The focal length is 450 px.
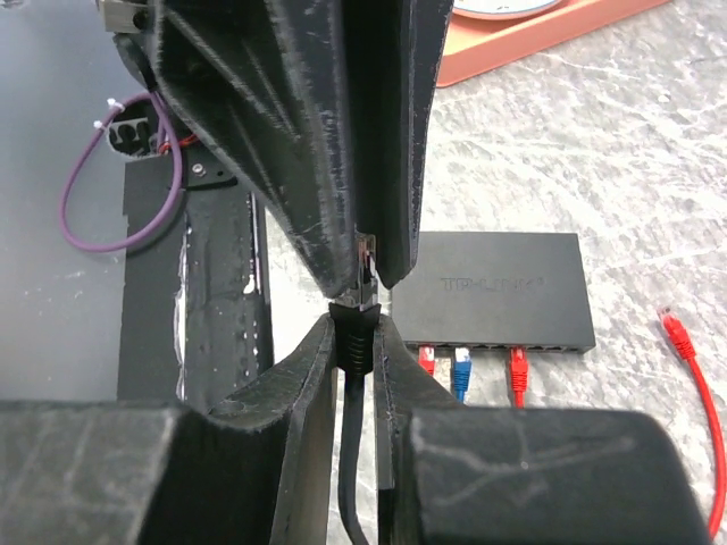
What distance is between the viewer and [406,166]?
109 mm

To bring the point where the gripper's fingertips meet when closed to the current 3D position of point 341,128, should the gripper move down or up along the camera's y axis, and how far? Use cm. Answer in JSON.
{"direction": "up", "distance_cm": 4.9}

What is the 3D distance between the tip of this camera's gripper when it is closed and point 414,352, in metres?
0.224

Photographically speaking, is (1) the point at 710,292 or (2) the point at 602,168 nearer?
(1) the point at 710,292

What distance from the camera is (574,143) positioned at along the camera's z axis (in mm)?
454

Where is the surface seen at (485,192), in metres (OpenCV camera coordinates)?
(0.110, -0.075, 0.434)

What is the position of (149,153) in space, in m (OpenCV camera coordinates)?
(-0.232, -0.121, 0.463)

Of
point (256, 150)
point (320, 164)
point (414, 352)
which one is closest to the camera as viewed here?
point (320, 164)

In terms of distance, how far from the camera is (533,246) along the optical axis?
0.378 m

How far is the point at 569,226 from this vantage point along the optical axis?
414 millimetres

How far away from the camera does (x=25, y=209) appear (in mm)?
444

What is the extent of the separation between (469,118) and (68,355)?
17.42 inches

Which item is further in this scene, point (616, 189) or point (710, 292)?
point (616, 189)

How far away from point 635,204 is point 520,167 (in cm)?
11.2

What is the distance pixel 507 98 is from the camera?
1.585 ft

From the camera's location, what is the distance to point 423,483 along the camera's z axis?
0.031m

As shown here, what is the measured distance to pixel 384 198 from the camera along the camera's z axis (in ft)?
0.383

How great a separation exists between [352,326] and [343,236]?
39 millimetres

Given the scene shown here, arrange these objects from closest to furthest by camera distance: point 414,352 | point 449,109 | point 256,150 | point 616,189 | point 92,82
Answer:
point 256,150 < point 414,352 < point 616,189 < point 449,109 < point 92,82

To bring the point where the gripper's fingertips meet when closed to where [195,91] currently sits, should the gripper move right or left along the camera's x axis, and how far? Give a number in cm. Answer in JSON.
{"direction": "left", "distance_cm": 4.4}

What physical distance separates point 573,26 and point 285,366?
55.9 centimetres

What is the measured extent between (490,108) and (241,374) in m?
0.366

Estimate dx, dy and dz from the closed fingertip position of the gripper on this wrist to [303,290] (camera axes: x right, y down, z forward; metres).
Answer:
(-0.055, -0.001, 0.250)

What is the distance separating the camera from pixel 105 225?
432 mm

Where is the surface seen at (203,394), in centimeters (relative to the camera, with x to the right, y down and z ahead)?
(-13.6, 10.1, 36.1)

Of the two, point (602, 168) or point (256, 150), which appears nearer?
point (256, 150)

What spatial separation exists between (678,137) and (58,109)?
67.1 centimetres
